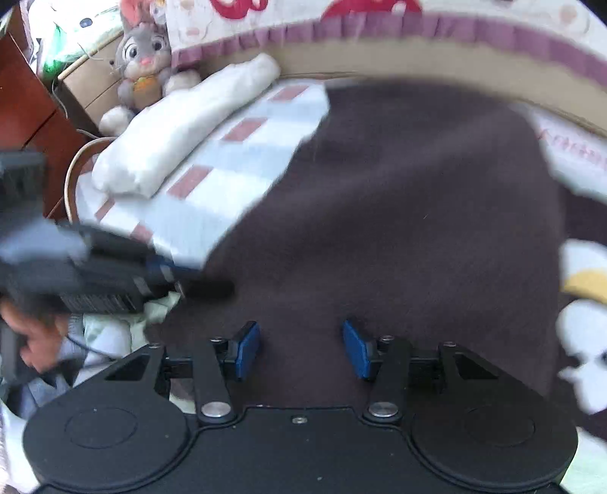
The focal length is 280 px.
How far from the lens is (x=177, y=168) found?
0.471 meters

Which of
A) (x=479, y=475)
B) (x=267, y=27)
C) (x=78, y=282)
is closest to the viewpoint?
(x=479, y=475)

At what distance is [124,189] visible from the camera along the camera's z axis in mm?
473

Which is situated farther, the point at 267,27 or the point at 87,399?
the point at 267,27

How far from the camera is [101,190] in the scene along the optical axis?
0.522 metres

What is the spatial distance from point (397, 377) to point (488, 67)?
1.588ft

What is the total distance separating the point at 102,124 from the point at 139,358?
2.792ft

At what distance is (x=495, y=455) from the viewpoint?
0.037m

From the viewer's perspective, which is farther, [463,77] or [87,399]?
[463,77]

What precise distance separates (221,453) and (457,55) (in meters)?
0.526

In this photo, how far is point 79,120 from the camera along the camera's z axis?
25.16 inches

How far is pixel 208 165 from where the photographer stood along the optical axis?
0.437m

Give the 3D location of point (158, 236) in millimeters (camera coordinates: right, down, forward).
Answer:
(-202, -41, 379)

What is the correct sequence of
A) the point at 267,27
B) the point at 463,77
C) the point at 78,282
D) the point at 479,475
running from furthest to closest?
1. the point at 267,27
2. the point at 463,77
3. the point at 78,282
4. the point at 479,475

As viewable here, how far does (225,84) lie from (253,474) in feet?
2.079

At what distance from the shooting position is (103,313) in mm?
147

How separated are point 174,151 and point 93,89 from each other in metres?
0.615

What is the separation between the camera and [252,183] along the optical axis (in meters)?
0.366

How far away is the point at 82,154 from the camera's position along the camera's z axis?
52.7 cm

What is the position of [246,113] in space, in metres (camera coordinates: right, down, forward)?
(-0.101, -0.306, 0.511)

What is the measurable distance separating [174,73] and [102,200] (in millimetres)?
414

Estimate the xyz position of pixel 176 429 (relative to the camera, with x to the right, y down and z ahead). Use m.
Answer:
(-0.025, 0.034, 0.048)
